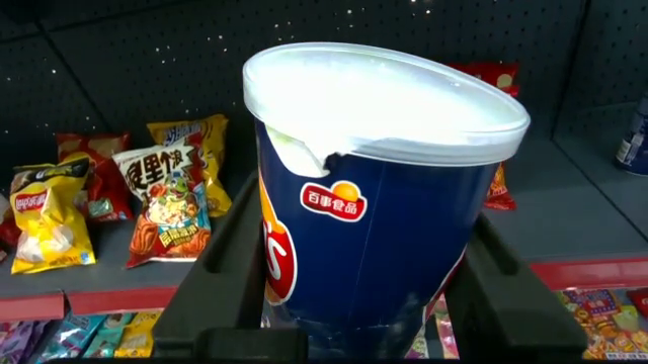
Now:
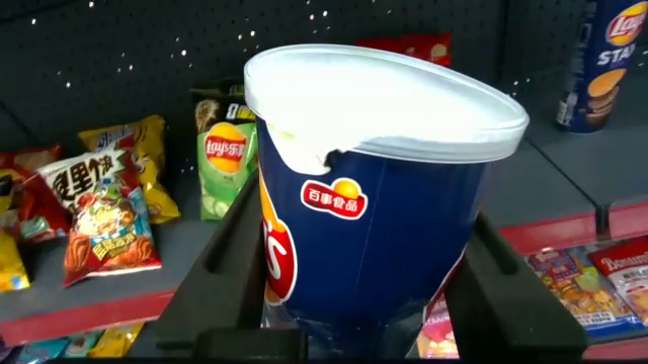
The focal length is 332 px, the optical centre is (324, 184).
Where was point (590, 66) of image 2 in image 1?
out of view
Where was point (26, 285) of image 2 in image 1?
[92, 261]
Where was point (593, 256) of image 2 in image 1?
[633, 295]
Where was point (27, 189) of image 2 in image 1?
[97, 172]
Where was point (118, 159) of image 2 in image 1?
[188, 154]
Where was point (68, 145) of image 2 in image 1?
[137, 134]
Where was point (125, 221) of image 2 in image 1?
[189, 214]
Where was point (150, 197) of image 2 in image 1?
[210, 192]
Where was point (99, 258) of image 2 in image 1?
[164, 245]
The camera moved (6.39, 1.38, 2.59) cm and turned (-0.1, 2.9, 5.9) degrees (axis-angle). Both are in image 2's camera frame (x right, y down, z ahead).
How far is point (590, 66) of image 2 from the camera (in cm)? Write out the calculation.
Match in image 1: out of view, so can't triangulate
Depth ≈ 46.3 cm
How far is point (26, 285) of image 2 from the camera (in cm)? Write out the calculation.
Match in image 1: (92, 261)
Lens distortion: small
Without the rotation = (92, 261) rotated by (0.1, -2.9, -5.9) degrees = (76, 288)
Parallax in x = 76 - 26 = 50 px
Pixels from centre = 76 - 324 = -248 px
Depth = (focal length * move right - pixels from centre * move ahead) / parallax = (332 * 6.39 - (-248) * 2.59) / 50 = (2121.48 - (-642.32)) / 50 = 2763.8 / 50 = 55.3 cm
